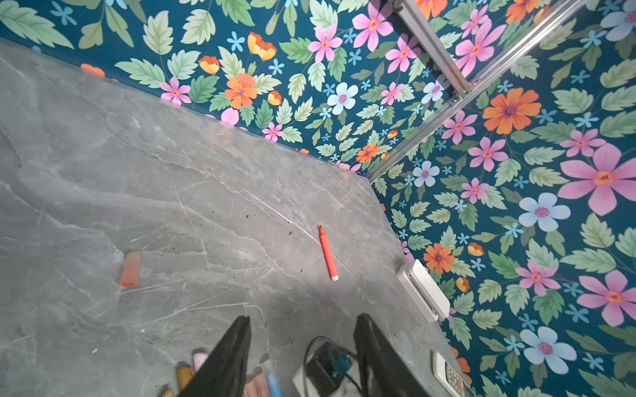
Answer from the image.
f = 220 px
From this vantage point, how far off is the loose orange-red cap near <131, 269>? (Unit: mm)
Looks like 268 mm.
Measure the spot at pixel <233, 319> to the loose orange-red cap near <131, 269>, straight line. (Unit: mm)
142 mm or so.
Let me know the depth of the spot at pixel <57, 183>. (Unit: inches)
Estimated at 10.9 in.
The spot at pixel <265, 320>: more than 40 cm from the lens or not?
Nope.
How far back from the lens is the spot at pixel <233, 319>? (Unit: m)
0.314 m.
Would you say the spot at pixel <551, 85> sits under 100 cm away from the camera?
Yep.
